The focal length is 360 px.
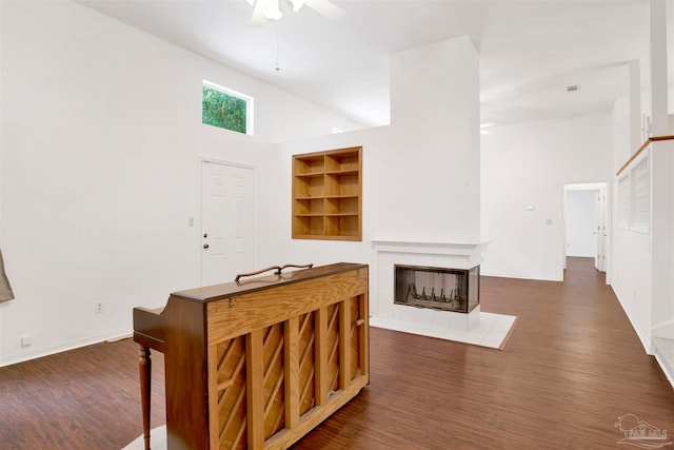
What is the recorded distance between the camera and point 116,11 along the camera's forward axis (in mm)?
3914

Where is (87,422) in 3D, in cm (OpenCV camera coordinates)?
(-159, 126, 229)

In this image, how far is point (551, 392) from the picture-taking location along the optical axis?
264 centimetres

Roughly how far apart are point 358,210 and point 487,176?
177 inches

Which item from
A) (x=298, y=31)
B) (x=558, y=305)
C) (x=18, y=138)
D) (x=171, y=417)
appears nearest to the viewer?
(x=171, y=417)

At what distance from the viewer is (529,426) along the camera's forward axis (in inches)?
86.7

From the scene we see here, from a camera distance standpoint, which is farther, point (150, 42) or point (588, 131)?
point (588, 131)

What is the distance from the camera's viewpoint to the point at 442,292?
14.4ft

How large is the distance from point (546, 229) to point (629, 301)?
3.10 meters

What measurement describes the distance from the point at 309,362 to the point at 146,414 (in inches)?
36.2

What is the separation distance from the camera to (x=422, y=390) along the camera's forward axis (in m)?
2.69

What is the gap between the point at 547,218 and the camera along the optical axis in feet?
24.8

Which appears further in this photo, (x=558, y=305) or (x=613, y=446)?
(x=558, y=305)

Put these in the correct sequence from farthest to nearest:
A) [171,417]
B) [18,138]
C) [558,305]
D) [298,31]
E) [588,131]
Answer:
1. [588,131]
2. [558,305]
3. [298,31]
4. [18,138]
5. [171,417]

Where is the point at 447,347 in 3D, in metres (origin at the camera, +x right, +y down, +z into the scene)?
(1.13, 1.25, 3.66)

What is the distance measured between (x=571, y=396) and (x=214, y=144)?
4906mm

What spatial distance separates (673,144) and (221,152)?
5.14m

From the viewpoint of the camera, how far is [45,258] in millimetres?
3502

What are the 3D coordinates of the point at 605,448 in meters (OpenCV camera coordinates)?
(1.49, 1.24, 1.99)

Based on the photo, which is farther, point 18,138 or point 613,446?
point 18,138

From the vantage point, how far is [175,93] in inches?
183

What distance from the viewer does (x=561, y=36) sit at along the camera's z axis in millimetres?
4422

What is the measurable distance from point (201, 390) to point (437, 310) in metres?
3.38
